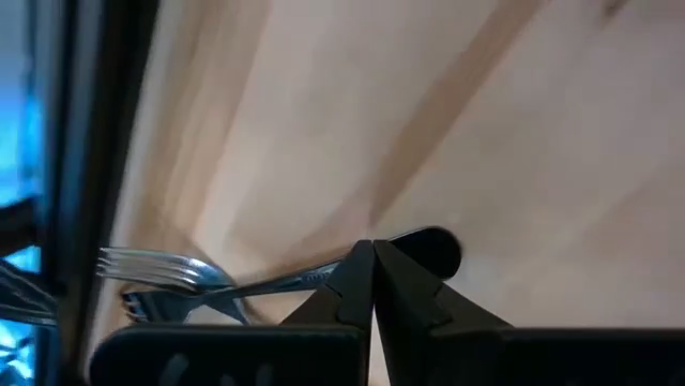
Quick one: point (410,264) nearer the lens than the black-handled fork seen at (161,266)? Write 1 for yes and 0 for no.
1
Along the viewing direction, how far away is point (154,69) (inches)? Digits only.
4.3
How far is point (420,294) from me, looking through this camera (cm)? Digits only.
7.0
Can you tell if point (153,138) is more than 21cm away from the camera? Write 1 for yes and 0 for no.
0
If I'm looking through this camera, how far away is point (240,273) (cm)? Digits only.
13.1
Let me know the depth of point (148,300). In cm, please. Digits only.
15.0
